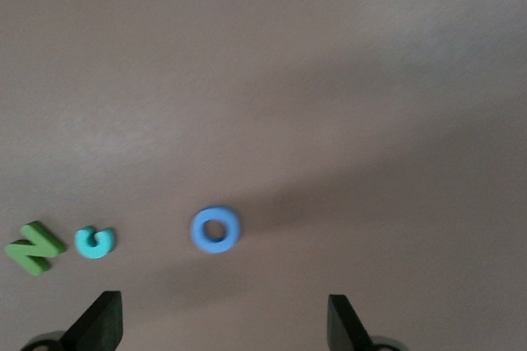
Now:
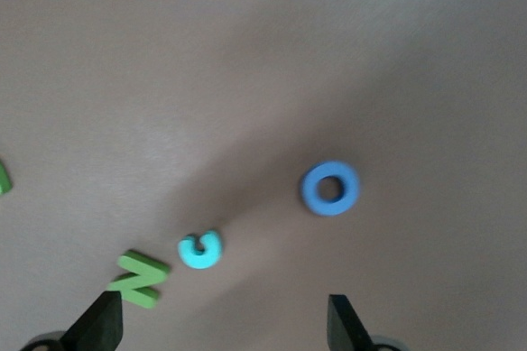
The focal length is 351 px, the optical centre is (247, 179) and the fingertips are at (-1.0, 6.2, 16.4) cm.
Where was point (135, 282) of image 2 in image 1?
[30, 250]
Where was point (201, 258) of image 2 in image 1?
[92, 250]
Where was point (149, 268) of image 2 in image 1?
[45, 242]
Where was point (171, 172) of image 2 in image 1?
[90, 170]
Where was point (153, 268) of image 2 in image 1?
[49, 243]
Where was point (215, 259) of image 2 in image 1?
[103, 254]
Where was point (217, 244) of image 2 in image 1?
[108, 243]
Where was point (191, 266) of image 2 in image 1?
[81, 253]
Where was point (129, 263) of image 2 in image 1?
[30, 232]
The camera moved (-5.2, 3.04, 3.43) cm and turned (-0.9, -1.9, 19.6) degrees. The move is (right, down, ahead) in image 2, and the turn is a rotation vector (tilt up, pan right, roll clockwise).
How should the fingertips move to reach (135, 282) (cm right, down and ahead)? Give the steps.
In image 1: (30, 250)
Lens distortion: small
Without the rotation = (30, 250) rotated by (0.9, 1.9, -19.6) degrees = (81, 308)
Parallax in x = 81 - 135 = -54 px
Pixels from centre = 81 - 247 = -166 px
Depth = (focal length × move right - pixels from centre × move ahead) / parallax = (351 × (-5.2) - (-166) × 3.43) / (-54) = (-1825.2 - (-569.38)) / (-54) = -1255.82 / (-54) = 23.3 cm
Right of the camera = (x - centre x) × depth / focal length = (135 - 247) × 23.3 / 351 = -7.4 cm
Down from the camera = (y - centre y) × depth / focal length = (282 - 179) × 23.3 / 351 = 6.8 cm
From the fingertips = (right, down, depth) - fingertips = (-7.4, 6.8, 23.3) - (-1.0, 6.2, 16.4) = (-6.4, 0.6, 6.9) cm
Is that point where the fingertips would close? no
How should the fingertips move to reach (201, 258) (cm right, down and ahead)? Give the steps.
In image 1: (92, 250)
Lens distortion: small
Without the rotation = (92, 250) rotated by (0.9, 1.9, -19.6) degrees = (137, 289)
Parallax in x = 137 - 201 = -64 px
Pixels from centre = 137 - 247 = -110 px
Depth = (focal length × move right - pixels from centre × move ahead) / parallax = (351 × (-5.2) - (-110) × 3.43) / (-64) = (-1825.2 - (-377.3)) / (-64) = -1447.9 / (-64) = 22.6 cm
Right of the camera = (x - centre x) × depth / focal length = (201 - 247) × 22.6 / 351 = -3.0 cm
Down from the camera = (y - centre y) × depth / focal length = (258 - 179) × 22.6 / 351 = 5.1 cm
From the fingertips = (right, down, depth) - fingertips = (-3.0, 5.1, 22.6) - (-1.0, 6.2, 16.4) = (-2.0, -1.1, 6.2) cm
Is that point where the fingertips would close? no
